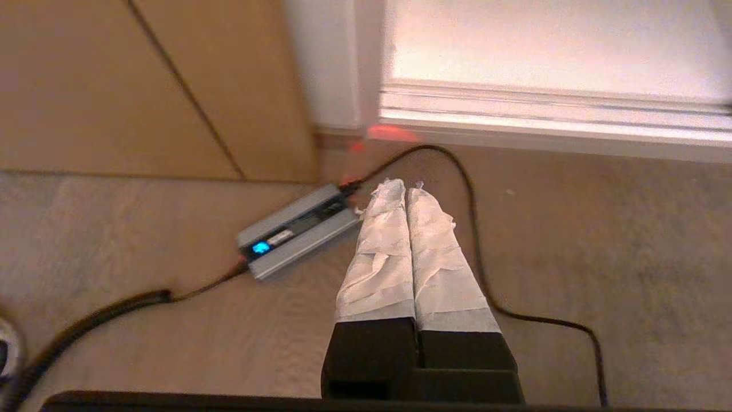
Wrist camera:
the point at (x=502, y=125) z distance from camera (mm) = 784
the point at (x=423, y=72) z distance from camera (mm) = 828
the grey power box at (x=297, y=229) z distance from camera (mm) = 710
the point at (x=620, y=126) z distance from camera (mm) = 776
